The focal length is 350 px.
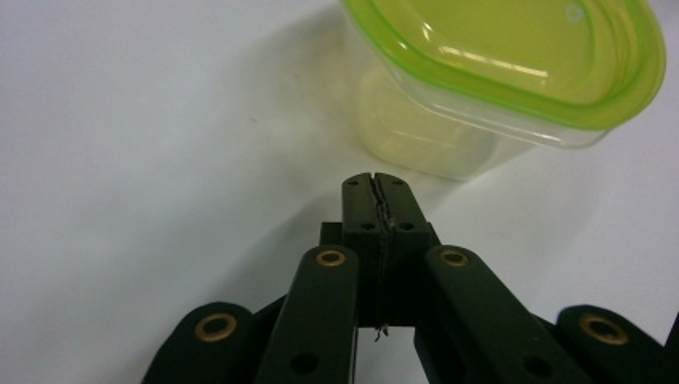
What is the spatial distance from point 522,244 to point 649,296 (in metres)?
0.054

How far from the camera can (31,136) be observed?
122mm

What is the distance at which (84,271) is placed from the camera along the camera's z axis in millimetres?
107

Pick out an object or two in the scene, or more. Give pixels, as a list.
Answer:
- green lid (514, 48)

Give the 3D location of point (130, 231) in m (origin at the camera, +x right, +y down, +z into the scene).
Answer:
(-0.069, 0.013, 0.114)

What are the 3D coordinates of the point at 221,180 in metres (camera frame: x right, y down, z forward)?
(-0.043, -0.005, 0.128)

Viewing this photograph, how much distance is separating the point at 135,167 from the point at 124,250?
0.031 metres

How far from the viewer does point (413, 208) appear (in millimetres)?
87

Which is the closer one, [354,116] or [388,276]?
[388,276]

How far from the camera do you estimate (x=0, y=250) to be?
10.6 cm

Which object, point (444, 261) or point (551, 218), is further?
point (551, 218)

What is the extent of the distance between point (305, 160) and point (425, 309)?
8.0 cm

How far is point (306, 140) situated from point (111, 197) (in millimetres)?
73

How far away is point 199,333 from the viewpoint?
0.184 feet

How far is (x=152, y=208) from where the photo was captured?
0.119 m

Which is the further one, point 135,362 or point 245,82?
point 245,82

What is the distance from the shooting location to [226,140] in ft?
0.444

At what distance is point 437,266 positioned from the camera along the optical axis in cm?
7.0
